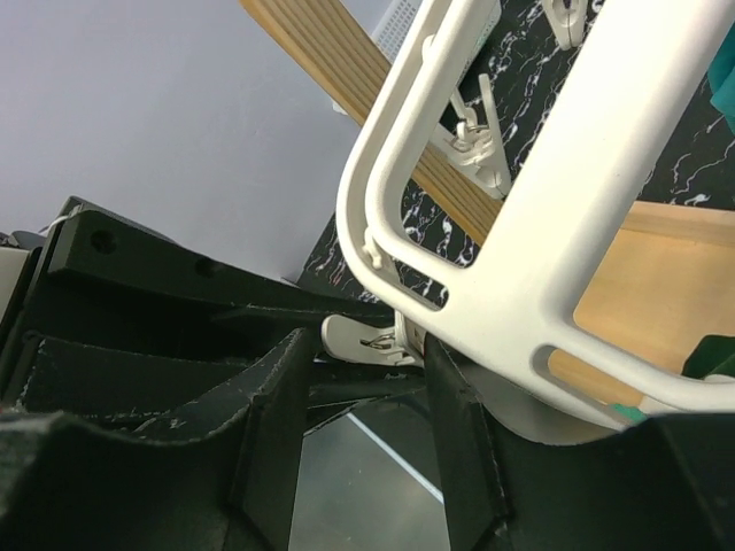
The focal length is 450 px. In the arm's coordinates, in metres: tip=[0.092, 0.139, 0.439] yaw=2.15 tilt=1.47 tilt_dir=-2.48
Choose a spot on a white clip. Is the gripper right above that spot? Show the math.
White clip: pixel (353, 341)
Where the gripper would land: (399, 354)
Gap right in the picture ≈ -0.010 m
Gap up in the picture ≈ 0.003 m
Picture right, in the arm's axes = (cos(yaw), sin(yaw)) = (cos(2.15), sin(2.15)) = (-0.547, 0.837)
Picture up, in the arm's axes = (-sin(yaw), cos(yaw)) = (-0.837, -0.547)
Move = gap right × picture right + gap up × picture up = -0.010 × (-0.547, 0.837) + 0.003 × (-0.837, -0.547) = (0.003, -0.010) m
Goal = tip + move = (0.092, 0.139) + (0.003, -0.010) = (0.095, 0.129) m
Distance to move = √(0.003² + (-0.010)²) = 0.010 m
Lined up (within 0.02 m)? 0.010 < 0.02, so yes
